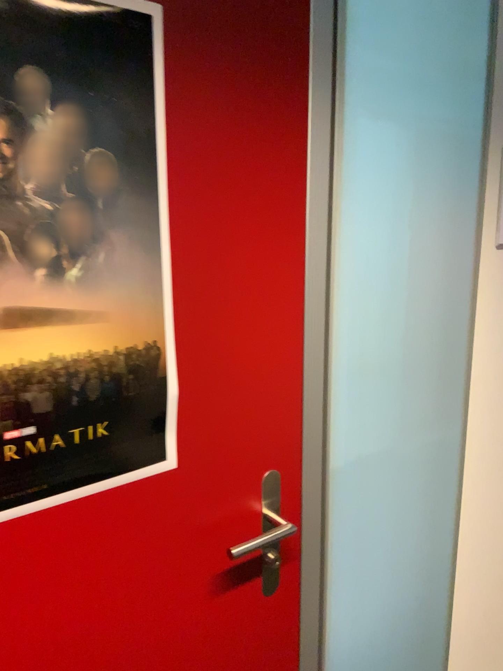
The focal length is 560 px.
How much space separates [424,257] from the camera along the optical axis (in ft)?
3.78

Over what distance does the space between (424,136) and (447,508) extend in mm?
865

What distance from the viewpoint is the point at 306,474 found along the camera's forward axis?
3.30 ft

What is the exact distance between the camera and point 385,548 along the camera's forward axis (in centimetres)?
122

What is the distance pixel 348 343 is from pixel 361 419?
0.17m

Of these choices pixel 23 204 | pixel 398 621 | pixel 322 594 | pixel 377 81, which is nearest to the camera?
pixel 23 204

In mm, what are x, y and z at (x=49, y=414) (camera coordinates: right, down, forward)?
(-246, 105, 685)

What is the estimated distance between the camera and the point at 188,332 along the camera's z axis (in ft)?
2.66

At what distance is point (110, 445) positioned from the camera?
751 millimetres

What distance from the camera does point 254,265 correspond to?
0.87 meters

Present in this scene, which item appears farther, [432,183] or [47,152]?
[432,183]

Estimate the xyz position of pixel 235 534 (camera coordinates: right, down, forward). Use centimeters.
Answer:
(-2, 34, 93)

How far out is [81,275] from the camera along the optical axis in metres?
0.68

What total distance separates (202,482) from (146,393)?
0.63 ft

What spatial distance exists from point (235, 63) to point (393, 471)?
0.86 m

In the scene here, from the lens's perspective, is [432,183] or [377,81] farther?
[432,183]

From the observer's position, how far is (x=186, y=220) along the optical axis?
0.78m

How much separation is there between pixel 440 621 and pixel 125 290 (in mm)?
1236

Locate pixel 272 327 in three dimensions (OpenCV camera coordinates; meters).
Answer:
(0.04, 0.00, 0.91)

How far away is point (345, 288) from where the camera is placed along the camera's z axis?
101 centimetres

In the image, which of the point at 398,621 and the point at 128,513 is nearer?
the point at 128,513

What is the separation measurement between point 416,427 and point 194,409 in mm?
602

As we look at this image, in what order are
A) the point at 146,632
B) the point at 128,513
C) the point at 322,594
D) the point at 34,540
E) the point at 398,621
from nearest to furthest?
the point at 34,540, the point at 128,513, the point at 146,632, the point at 322,594, the point at 398,621
